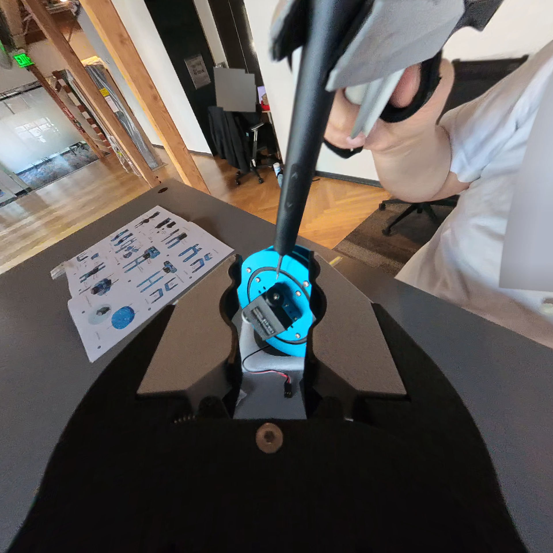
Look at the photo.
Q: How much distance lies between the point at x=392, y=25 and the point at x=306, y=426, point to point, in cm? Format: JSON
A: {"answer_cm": 12}
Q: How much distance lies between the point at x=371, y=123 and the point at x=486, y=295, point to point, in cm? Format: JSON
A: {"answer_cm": 26}
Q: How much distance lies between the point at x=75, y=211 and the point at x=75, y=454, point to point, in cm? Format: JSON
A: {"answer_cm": 656}
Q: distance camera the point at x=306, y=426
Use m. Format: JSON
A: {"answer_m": 0.05}
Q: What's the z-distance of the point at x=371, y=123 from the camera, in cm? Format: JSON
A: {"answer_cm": 12}
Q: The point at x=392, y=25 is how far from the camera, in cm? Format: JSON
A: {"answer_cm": 7}
